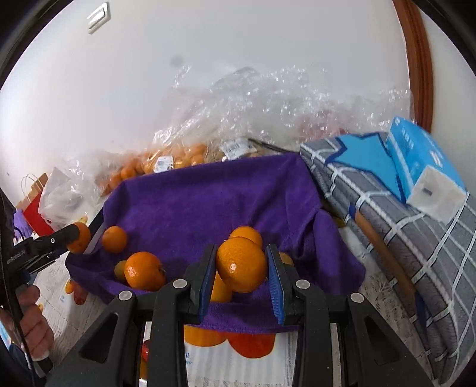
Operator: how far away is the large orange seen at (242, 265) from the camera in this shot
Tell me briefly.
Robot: About 103 mm from the camera.
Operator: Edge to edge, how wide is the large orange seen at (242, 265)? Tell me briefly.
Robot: 30 mm
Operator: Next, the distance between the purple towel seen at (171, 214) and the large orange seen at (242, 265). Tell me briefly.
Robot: About 182 mm, straight-line.
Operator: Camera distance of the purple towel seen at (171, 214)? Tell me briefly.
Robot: 252 mm, roughly.
